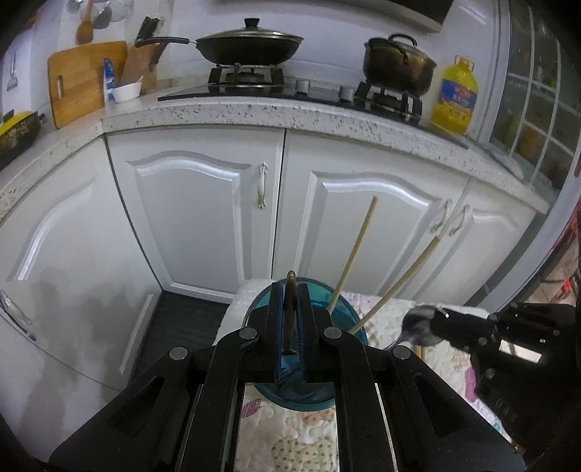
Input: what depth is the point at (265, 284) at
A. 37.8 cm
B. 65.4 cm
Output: A.
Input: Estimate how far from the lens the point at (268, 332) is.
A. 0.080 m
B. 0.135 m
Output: A.
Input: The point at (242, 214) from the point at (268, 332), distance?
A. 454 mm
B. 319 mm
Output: A.
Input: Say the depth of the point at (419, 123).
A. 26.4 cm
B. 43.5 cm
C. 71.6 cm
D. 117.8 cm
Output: B.
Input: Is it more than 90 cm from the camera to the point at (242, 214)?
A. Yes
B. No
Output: B.
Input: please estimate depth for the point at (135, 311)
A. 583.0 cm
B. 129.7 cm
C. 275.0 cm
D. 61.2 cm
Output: D.
